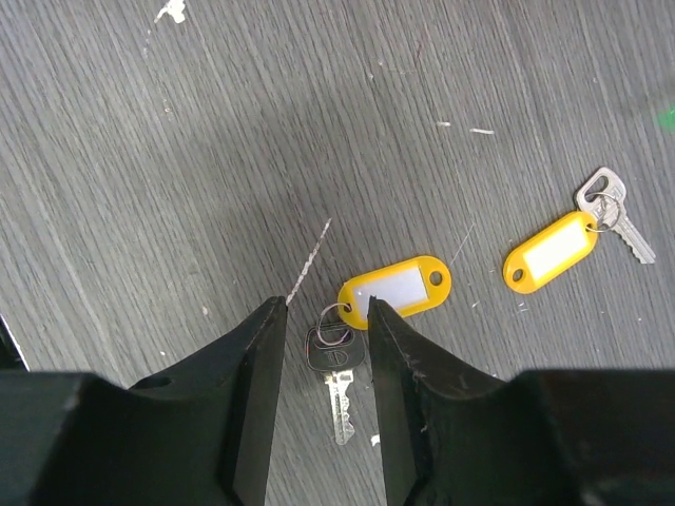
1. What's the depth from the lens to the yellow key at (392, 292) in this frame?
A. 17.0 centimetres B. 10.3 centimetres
A. 17.0 centimetres
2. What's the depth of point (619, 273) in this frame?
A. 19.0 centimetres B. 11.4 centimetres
A. 19.0 centimetres
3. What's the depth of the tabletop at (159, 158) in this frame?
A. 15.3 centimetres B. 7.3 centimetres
A. 15.3 centimetres
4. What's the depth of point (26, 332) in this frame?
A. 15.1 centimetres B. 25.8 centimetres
A. 15.1 centimetres
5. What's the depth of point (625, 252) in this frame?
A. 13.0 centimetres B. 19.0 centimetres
B. 19.0 centimetres
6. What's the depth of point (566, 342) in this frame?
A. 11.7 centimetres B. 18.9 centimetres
B. 18.9 centimetres
